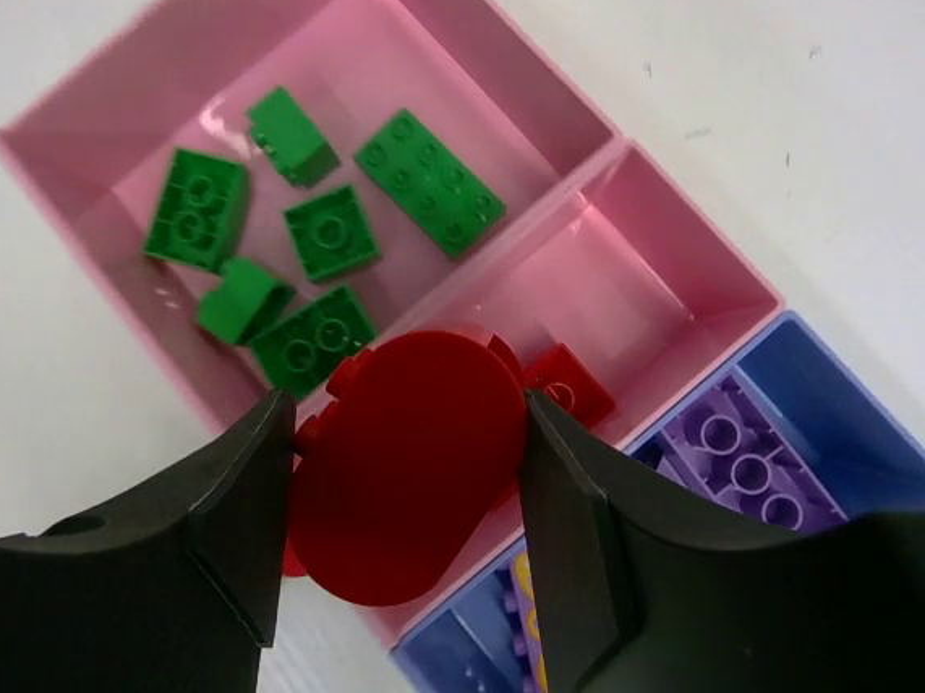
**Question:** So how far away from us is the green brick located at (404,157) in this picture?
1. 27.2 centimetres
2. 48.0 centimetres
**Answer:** 1

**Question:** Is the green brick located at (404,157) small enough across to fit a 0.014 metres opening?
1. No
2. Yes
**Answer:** 1

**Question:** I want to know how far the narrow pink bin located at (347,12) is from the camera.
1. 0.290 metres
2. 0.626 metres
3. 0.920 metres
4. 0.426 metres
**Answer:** 1

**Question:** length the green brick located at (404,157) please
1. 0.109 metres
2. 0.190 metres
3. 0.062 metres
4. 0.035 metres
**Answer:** 3

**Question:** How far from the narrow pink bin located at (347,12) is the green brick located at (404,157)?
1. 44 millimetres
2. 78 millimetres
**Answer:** 2

